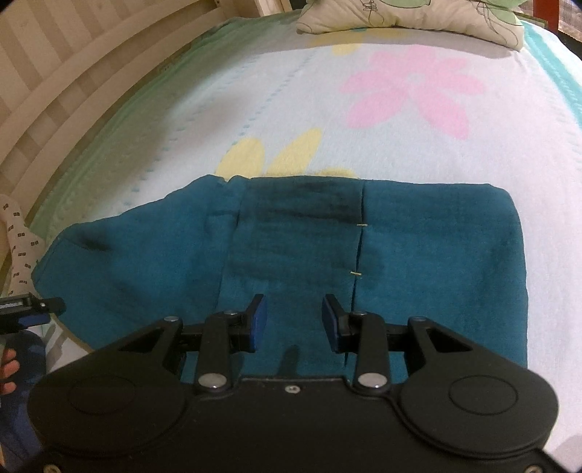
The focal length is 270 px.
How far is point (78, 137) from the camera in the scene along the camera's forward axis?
20.12 inches

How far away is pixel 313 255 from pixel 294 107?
26.4 centimetres

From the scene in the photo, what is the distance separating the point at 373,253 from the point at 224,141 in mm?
281

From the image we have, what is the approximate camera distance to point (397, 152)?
0.265 meters

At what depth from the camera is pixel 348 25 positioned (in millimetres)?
490

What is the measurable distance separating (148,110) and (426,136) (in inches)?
25.97

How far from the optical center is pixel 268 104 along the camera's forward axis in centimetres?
38.6

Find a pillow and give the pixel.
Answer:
[407,16]

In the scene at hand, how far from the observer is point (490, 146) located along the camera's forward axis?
0.237m

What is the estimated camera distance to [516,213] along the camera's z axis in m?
0.186

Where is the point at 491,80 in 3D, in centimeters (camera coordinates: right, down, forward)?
(32.2, -27.1, 30.3)

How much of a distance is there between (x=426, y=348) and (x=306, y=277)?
133 mm

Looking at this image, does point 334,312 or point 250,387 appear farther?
point 334,312

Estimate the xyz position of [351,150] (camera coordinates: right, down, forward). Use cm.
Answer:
(5.9, -10.4, 28.3)

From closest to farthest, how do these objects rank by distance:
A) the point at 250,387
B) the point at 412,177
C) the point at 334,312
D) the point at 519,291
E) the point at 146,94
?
the point at 250,387 < the point at 334,312 < the point at 519,291 < the point at 412,177 < the point at 146,94

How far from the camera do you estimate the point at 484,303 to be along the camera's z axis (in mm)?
159

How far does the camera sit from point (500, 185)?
0.210 meters

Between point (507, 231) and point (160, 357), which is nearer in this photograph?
point (160, 357)

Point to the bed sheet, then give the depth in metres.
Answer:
(363, 120), 0.306 metres
